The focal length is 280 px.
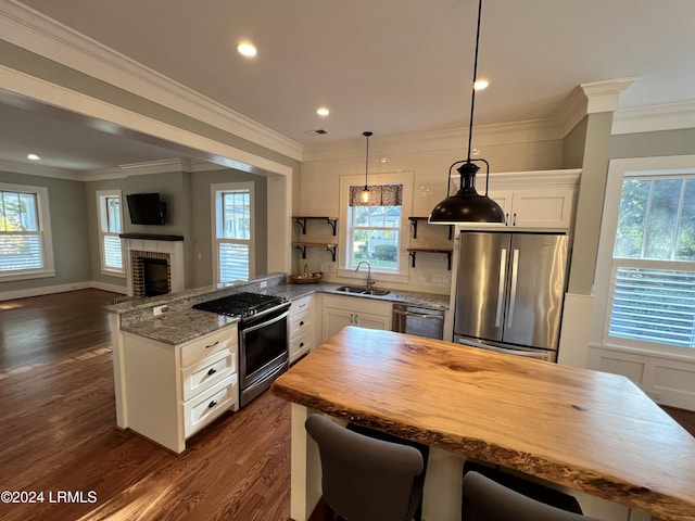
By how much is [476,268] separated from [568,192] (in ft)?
3.28

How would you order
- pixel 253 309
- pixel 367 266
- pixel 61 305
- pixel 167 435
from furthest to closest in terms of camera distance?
pixel 61 305, pixel 367 266, pixel 253 309, pixel 167 435

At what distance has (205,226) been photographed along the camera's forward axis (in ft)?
16.8

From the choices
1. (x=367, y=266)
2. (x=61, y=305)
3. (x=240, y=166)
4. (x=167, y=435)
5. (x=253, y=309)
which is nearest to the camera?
(x=167, y=435)

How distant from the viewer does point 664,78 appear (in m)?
2.14

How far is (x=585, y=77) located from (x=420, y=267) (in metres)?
2.29

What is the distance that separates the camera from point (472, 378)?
1.43 meters

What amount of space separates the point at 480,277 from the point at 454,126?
69.0 inches

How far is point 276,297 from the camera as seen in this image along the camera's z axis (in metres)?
3.01

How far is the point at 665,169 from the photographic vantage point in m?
2.59

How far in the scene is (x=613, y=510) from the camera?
1.20 metres

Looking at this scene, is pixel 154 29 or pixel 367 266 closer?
pixel 154 29

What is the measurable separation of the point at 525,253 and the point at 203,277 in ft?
16.7

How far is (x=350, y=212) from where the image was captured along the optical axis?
404 cm

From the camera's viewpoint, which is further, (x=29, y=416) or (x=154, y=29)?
(x=29, y=416)

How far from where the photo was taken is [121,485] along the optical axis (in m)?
1.77

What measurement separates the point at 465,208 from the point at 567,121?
238 cm

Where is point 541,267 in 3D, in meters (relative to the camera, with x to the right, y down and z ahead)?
(1.71, 0.06, 2.50)

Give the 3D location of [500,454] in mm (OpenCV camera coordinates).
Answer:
(520, 660, 963)

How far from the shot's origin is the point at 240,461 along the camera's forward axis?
200 centimetres

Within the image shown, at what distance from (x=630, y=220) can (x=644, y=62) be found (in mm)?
1489

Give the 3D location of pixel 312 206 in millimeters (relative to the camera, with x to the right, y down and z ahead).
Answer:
(-531, -808, 4250)

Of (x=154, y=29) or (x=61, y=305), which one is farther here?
(x=61, y=305)
